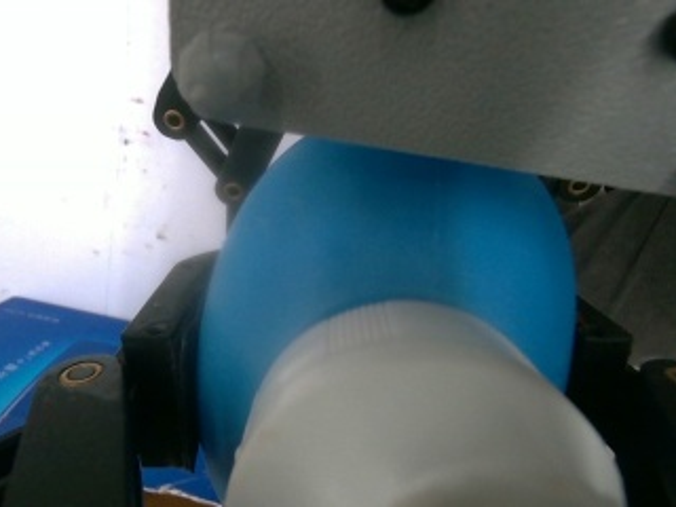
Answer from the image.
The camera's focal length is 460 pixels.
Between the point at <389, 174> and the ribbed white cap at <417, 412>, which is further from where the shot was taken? point at <389, 174>
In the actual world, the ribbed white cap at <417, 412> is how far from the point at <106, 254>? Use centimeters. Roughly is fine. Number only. 37
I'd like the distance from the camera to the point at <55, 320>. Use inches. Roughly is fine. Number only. 14
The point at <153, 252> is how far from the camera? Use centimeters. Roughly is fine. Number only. 36
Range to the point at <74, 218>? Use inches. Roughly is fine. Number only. 14
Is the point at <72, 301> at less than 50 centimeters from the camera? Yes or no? Yes.
